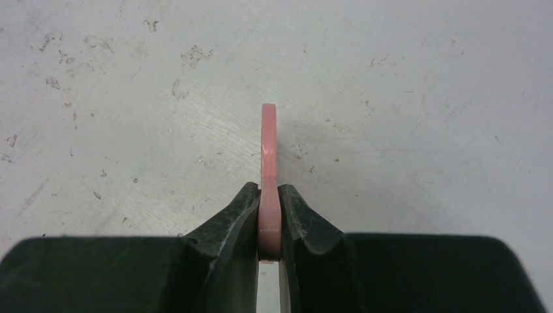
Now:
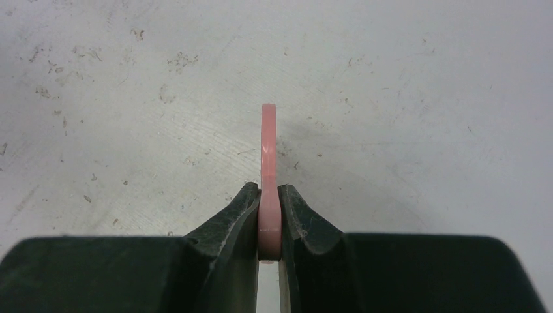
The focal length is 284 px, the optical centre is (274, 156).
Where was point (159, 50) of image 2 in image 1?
[173, 43]
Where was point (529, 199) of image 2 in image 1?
out of view
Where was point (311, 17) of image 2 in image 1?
[333, 12]
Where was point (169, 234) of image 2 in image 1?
[178, 235]
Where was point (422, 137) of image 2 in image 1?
[445, 145]
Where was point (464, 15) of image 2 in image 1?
[499, 14]
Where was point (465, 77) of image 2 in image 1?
[496, 83]
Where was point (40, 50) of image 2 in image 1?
[51, 39]
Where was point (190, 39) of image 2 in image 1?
[205, 32]
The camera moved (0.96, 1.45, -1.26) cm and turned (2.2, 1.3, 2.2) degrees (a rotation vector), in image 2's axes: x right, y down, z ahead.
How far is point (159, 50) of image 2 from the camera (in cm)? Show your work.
Same point in image 1: (173, 43)
Lens distortion: small
Corrected for the turn = (173, 43) rotated by (-2.2, -1.3, -2.2) degrees = (163, 59)
Disparity in y = 59 - 50 = 9 px, too small to triangulate
Depth by eye ≈ 34.9 cm
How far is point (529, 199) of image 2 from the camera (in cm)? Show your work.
Same point in image 1: out of view, so can't triangulate
Depth by eye ≈ 30.8 cm
